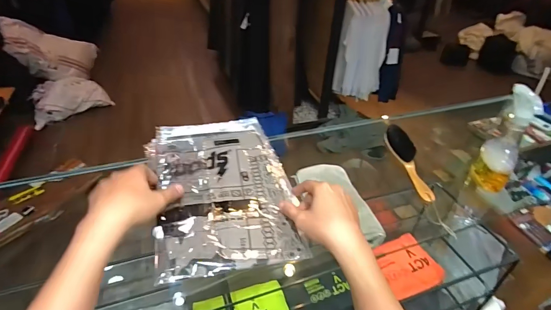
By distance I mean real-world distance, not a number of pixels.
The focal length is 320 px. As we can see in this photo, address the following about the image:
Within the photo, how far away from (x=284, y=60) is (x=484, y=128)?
1.599 m

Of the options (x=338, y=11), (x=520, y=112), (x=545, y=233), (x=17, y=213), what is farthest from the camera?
(x=338, y=11)

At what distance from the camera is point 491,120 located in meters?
1.194

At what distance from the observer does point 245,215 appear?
0.487 meters

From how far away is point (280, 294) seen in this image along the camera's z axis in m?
1.107

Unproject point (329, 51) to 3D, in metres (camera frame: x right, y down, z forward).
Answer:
(0.435, -0.827, 2.567)

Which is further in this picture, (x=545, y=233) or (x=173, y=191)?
(x=545, y=233)

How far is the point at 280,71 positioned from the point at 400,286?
182.8 cm

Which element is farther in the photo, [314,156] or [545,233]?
[314,156]

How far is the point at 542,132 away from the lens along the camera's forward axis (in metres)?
1.186

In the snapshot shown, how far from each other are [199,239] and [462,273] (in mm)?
1261

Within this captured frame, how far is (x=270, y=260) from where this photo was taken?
0.428 m

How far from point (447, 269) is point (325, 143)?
152.3 cm

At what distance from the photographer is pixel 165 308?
100.1cm

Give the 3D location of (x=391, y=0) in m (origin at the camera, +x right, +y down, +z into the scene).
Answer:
(0.894, -1.187, 2.464)

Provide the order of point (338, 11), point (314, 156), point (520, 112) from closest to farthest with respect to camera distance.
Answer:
1. point (520, 112)
2. point (338, 11)
3. point (314, 156)

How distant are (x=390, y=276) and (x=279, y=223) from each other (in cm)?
87.4

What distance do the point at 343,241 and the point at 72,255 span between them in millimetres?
312

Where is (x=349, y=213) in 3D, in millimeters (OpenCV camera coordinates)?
(102, 79, 438)

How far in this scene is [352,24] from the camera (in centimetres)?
240.2

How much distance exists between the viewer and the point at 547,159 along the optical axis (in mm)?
1386

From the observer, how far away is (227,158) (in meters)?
0.592

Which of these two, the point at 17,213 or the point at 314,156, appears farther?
the point at 314,156
